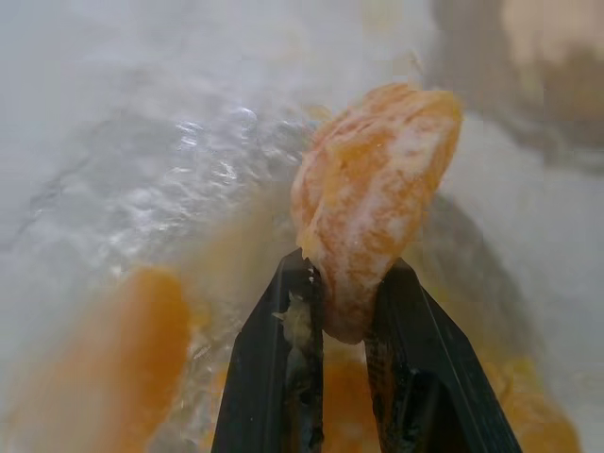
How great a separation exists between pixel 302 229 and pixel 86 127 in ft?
0.33

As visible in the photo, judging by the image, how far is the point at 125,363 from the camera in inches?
3.82

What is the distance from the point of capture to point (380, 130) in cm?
7.4

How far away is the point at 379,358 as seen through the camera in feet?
0.24

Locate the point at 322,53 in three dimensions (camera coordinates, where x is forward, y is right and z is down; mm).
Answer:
(142, 8, -67)

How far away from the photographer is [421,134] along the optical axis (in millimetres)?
71

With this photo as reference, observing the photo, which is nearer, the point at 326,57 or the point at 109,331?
the point at 109,331

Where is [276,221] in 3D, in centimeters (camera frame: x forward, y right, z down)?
(12.0, -0.8, -0.2)

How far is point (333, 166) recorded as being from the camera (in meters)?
0.07

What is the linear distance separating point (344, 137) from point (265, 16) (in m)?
0.10

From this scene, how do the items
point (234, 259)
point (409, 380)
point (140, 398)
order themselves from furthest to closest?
point (234, 259) > point (140, 398) > point (409, 380)

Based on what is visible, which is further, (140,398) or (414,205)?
(140,398)

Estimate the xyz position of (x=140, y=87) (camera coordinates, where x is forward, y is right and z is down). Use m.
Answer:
(0.137, -0.060, -0.052)

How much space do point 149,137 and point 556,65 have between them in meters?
0.15

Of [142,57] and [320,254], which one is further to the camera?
[142,57]

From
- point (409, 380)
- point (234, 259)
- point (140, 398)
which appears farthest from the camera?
point (234, 259)

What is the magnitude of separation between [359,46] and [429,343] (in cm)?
11.9

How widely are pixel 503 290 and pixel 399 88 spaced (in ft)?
0.25

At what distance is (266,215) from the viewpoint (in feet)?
0.40

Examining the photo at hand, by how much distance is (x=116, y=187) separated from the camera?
125mm

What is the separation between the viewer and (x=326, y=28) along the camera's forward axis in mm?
146

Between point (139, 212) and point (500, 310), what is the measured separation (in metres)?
0.12

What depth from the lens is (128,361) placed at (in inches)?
3.83
